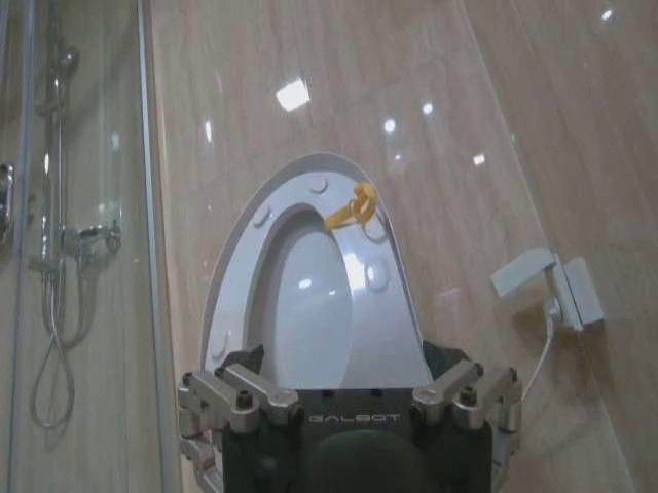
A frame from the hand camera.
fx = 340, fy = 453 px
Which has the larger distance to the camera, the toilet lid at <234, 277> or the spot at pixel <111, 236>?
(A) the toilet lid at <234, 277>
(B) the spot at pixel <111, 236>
(B)
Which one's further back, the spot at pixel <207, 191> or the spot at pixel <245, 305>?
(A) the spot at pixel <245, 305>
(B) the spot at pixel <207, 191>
(B)
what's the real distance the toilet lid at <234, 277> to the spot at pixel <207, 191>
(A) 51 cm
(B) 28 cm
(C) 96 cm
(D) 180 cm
(A)
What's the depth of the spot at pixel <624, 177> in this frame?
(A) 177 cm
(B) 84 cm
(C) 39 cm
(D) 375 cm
(C)
